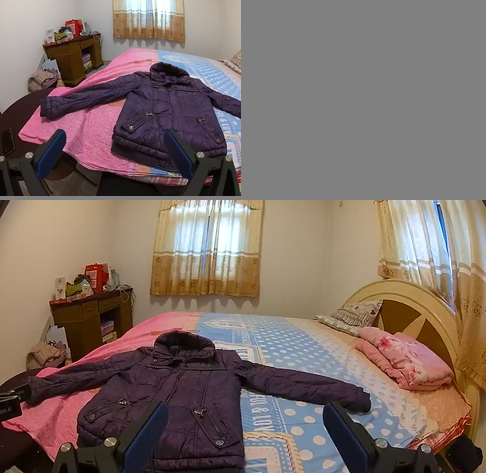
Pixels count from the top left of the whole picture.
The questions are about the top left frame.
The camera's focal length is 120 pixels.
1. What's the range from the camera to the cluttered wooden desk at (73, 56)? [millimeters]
1603
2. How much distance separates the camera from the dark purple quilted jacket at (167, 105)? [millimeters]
396
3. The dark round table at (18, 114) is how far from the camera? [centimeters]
38.5
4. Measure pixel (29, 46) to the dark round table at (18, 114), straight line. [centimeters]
147.1
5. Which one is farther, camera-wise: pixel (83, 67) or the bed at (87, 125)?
pixel (83, 67)
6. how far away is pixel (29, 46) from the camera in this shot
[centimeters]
122.2
